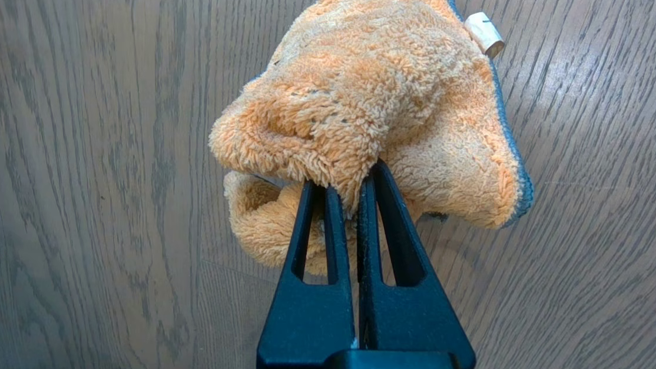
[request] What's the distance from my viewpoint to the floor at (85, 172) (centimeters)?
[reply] 34.7 cm
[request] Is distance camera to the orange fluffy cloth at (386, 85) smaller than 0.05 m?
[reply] No
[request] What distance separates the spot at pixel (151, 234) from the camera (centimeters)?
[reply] 35.0 cm
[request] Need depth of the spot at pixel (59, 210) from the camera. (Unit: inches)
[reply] 14.7 in
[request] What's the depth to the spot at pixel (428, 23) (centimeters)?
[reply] 14.0 cm
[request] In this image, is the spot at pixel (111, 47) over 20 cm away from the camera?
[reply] Yes
